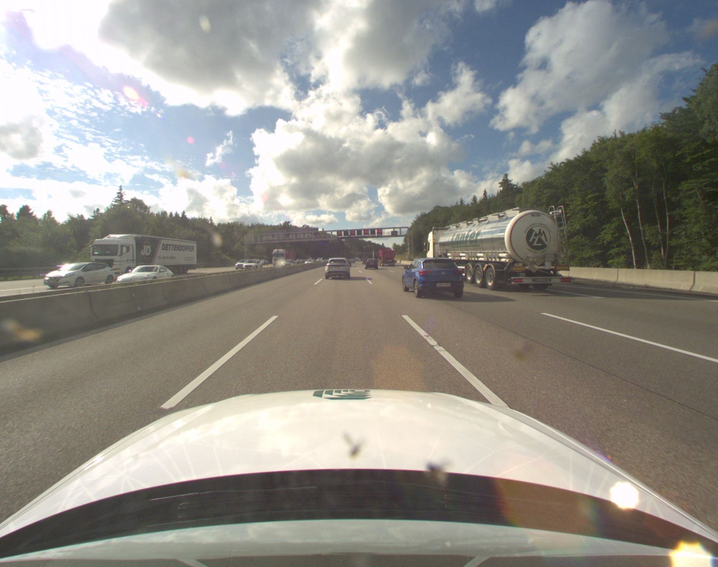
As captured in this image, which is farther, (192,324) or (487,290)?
(487,290)

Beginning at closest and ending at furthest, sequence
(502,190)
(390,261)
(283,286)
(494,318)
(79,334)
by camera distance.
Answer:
(79,334) → (494,318) → (283,286) → (390,261) → (502,190)

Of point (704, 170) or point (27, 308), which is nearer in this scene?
point (27, 308)

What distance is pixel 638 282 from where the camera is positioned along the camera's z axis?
54.9 feet

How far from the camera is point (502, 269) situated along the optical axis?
15294mm

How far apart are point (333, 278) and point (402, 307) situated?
16.3 m

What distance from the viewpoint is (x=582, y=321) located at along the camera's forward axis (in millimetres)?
8601

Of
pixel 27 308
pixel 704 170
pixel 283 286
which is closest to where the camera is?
pixel 27 308

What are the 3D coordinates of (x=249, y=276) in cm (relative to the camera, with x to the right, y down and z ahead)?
(-731, -45, 2255)

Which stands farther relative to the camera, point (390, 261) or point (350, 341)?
point (390, 261)

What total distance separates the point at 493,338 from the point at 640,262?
160 ft

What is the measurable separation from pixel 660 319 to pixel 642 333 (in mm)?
2242

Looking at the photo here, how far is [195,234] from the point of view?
7682 centimetres

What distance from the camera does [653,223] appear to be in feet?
152

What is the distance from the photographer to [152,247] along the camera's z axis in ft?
109

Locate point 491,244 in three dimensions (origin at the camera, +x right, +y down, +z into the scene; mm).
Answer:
(6163, -1846, 16909)

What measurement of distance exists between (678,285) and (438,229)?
13969mm

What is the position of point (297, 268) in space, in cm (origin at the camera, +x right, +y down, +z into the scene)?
(-798, -193, 4395)

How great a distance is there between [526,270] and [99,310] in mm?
13954

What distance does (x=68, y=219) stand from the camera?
6344cm

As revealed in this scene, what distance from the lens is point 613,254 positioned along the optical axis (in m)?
46.6

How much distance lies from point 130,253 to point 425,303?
28626 mm

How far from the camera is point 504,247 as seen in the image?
1559 centimetres
